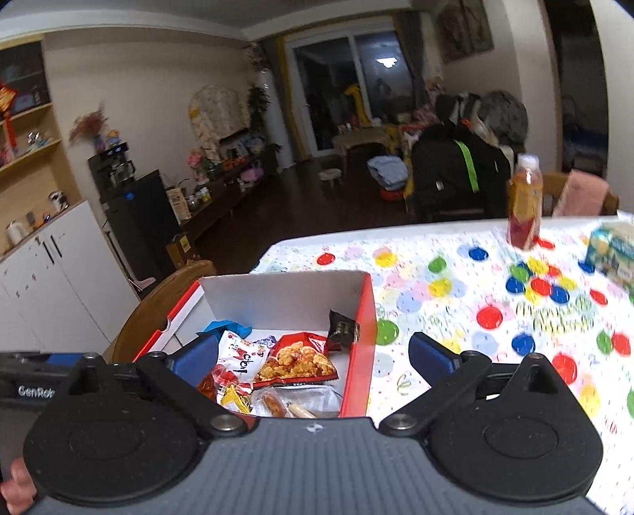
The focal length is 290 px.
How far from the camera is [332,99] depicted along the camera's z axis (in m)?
4.34

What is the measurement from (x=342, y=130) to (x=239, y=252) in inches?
100.29

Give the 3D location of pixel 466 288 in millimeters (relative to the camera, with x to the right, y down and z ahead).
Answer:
(256, 40, 449)

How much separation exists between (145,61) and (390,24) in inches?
142.82

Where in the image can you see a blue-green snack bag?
(612, 250)

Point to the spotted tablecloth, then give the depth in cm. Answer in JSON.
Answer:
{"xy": [476, 317], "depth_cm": 39.1}

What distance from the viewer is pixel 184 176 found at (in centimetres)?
287.7

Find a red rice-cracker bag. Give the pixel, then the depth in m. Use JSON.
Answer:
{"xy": [295, 363], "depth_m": 0.334}

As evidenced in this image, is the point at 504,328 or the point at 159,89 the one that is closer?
the point at 504,328

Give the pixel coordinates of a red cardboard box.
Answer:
[363,349]

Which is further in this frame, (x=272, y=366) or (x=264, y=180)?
(x=264, y=180)

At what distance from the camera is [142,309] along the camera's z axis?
1.884 ft

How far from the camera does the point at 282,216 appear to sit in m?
2.90

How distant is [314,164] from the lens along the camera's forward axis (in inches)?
176.13

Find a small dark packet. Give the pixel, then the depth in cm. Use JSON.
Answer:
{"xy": [343, 327], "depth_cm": 38.1}

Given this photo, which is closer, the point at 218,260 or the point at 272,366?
the point at 272,366

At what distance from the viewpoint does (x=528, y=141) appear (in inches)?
62.16

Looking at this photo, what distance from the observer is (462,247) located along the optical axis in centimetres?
54.6

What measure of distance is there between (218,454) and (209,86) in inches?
158.55

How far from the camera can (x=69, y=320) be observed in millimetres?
1312

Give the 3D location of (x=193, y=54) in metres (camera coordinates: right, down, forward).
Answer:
(-1.497, -2.626, 2.789)

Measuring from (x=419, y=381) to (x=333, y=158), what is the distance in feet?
14.82
